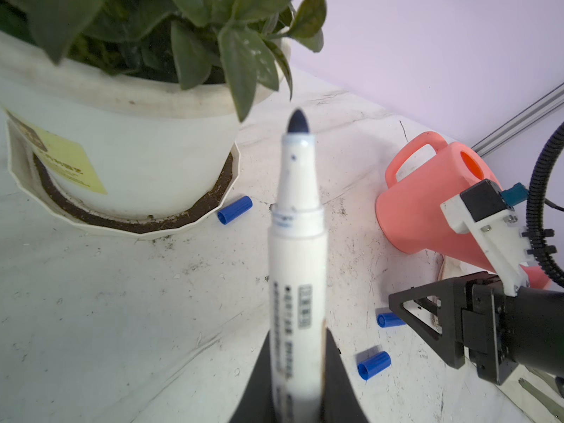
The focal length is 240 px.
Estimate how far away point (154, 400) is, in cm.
15.5
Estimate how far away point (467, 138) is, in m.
0.64
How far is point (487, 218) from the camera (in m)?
0.21
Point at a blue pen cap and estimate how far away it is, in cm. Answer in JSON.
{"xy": [388, 319], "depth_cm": 25.7}
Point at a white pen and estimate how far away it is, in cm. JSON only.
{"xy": [289, 367], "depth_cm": 5.3}
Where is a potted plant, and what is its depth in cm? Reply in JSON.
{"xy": [82, 66], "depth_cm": 7.7}
